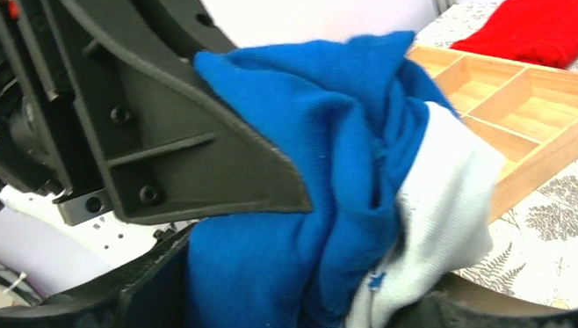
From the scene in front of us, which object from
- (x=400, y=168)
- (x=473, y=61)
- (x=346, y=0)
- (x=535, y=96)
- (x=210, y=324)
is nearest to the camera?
(x=400, y=168)

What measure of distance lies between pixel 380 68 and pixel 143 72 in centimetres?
6.9

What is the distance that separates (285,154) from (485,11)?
82.1cm

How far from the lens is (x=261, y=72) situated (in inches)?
3.60

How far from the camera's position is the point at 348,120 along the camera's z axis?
82 millimetres

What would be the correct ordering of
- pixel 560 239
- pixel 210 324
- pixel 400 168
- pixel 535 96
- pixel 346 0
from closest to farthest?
1. pixel 400 168
2. pixel 210 324
3. pixel 560 239
4. pixel 535 96
5. pixel 346 0

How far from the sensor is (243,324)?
0.328ft

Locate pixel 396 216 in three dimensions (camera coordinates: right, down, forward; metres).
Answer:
(0.024, 0.012, 0.084)

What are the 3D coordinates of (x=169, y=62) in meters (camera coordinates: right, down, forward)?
(-0.036, -0.030, 0.113)

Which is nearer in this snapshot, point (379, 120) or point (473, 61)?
point (379, 120)

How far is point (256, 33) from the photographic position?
27.47 inches

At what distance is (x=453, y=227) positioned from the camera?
0.281ft

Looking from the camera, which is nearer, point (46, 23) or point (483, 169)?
point (483, 169)

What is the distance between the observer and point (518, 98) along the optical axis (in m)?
0.508

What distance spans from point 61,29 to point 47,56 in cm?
1.0

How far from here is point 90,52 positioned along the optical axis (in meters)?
0.126

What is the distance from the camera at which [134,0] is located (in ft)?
0.446

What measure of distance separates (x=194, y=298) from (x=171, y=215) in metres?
0.032

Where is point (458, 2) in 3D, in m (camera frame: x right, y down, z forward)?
(0.369, -0.353, 0.853)

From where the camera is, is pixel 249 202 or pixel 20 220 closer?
pixel 249 202

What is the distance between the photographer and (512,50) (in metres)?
0.574

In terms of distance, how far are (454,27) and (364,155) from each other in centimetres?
80.3

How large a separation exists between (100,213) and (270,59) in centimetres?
8.8
